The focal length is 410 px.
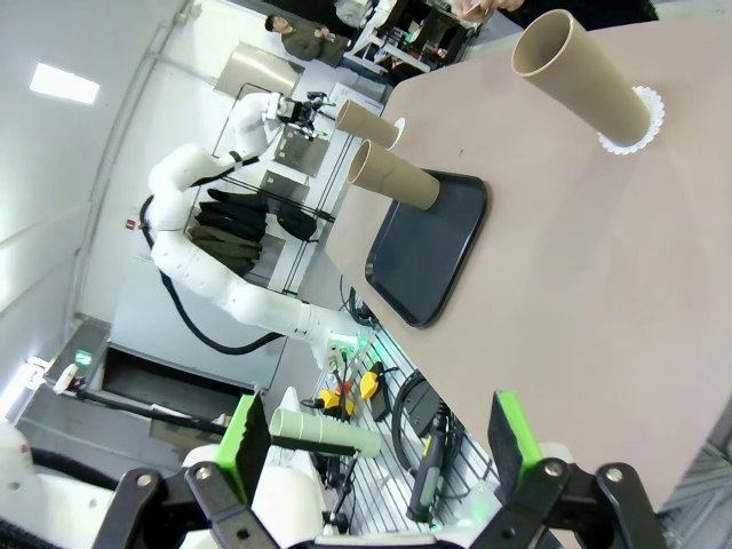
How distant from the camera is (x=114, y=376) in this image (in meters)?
4.880

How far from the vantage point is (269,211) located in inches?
168.31

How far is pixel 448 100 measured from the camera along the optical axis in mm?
839

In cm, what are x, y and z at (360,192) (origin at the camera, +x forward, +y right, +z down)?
(116.4, -1.9, -27.2)

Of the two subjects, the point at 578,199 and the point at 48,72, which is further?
the point at 48,72

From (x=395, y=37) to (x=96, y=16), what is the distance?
7.930ft

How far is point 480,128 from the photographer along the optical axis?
68.7 cm

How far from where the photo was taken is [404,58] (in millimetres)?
2949

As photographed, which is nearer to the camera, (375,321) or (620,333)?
(620,333)

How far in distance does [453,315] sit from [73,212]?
4.023m

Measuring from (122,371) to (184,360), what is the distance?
1.487 meters

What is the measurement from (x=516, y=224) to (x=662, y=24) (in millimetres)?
354

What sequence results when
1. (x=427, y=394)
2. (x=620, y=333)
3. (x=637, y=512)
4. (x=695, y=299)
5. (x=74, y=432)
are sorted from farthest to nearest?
(x=74, y=432), (x=427, y=394), (x=620, y=333), (x=695, y=299), (x=637, y=512)

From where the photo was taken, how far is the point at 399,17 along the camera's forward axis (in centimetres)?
273.0

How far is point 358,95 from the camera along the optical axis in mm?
4085

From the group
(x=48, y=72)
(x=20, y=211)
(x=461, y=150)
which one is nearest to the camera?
(x=461, y=150)

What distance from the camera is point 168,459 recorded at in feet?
10.601

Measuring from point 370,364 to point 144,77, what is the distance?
13.322 feet

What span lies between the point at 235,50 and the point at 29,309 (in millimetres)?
3299

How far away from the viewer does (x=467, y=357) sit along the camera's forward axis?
543 mm

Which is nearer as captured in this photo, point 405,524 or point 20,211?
point 405,524

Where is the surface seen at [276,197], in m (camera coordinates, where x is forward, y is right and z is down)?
(4.291, -0.976, -0.969)

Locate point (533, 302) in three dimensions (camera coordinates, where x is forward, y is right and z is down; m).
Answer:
(0.467, 0.198, 0.018)
